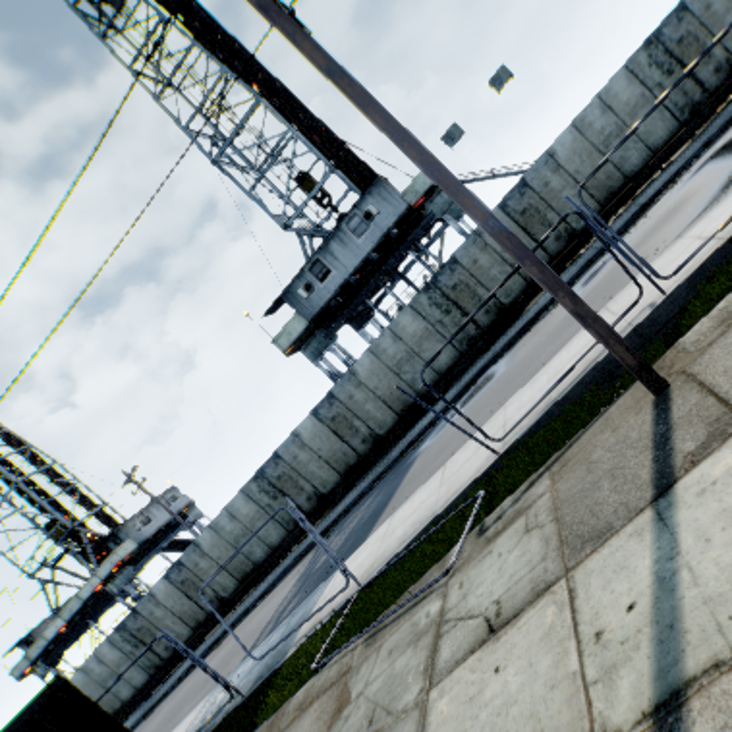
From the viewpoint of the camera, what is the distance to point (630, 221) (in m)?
18.8

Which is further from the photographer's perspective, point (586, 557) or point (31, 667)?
point (31, 667)

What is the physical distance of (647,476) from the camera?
5499 mm

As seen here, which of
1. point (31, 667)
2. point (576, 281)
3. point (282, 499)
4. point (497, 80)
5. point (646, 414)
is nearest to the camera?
point (646, 414)

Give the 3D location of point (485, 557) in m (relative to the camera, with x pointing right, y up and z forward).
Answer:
(1.49, -2.37, 7.39)

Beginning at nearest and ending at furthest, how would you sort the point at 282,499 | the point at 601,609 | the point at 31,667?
the point at 601,609 < the point at 282,499 < the point at 31,667

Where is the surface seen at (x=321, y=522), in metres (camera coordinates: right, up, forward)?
(-1.75, -6.57, 25.78)

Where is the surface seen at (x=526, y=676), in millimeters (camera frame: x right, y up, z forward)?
(1290, -2493, 4711)

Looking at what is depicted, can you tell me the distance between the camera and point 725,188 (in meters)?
12.3

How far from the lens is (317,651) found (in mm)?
10540

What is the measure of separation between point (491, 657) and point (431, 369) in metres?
19.1

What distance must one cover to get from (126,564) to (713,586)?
43.3 m

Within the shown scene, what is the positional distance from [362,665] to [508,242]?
5822 millimetres

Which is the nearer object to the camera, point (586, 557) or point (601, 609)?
point (601, 609)

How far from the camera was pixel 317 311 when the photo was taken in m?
28.5

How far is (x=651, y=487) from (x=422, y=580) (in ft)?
14.5

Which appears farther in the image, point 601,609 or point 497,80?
point 497,80

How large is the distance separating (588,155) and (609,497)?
18.6 metres

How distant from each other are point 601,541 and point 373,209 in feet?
75.1

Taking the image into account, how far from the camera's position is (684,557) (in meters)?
4.16

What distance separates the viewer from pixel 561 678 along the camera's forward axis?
14.1 feet

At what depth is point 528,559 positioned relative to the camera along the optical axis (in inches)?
249

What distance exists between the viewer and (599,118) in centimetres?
2110
